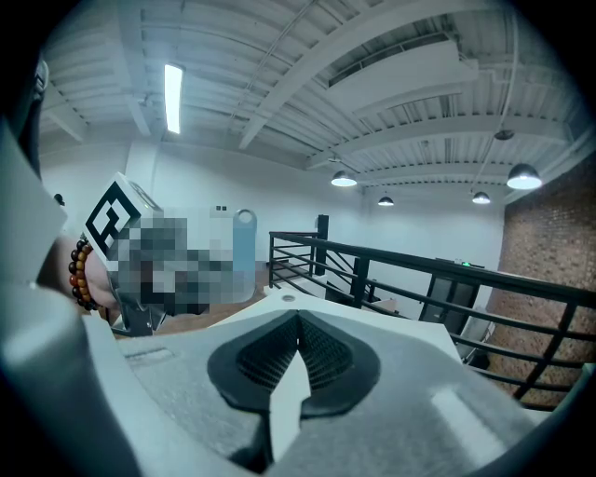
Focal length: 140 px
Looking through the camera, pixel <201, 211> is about 235.5 cm away.
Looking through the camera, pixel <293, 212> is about 367.5 cm away.
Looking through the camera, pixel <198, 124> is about 187.2 cm away.
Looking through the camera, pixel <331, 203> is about 452.4 cm away.
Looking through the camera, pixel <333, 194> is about 453.5 cm away.
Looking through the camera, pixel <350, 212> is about 525.2 cm away.
